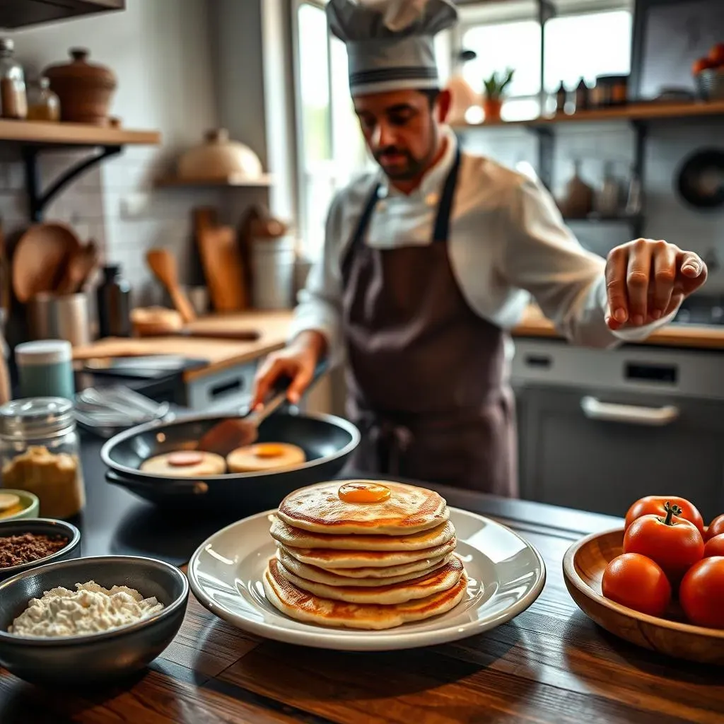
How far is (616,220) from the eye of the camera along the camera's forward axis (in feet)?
10.7

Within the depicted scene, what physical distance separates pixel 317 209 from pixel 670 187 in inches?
64.4

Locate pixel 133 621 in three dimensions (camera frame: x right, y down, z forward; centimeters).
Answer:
(-21, 24, 74)

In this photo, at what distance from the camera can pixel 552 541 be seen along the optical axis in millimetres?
1089

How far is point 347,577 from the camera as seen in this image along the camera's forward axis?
31.2 inches

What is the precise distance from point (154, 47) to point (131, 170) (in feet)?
1.78

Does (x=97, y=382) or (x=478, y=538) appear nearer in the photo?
(x=478, y=538)

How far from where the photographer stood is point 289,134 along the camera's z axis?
3.72m

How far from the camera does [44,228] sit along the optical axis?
9.07 feet

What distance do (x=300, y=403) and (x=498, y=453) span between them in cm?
133

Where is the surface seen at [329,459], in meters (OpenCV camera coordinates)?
(-0.05, 0.14, 1.17)

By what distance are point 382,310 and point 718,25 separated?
6.89ft

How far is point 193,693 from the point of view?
2.46 feet

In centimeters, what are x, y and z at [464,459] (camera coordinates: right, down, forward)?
(24, 23, 186)

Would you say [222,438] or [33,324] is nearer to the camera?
[222,438]

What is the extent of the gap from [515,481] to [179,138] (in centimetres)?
224

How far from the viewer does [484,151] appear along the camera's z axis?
379cm

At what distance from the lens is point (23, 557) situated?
0.89 metres

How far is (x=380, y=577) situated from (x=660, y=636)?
268 mm

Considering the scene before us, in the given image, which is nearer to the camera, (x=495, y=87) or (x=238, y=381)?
(x=238, y=381)

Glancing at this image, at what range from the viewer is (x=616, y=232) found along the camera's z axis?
3.53 m

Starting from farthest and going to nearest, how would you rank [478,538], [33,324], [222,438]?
[33,324], [222,438], [478,538]

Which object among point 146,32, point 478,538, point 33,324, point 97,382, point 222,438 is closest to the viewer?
point 478,538
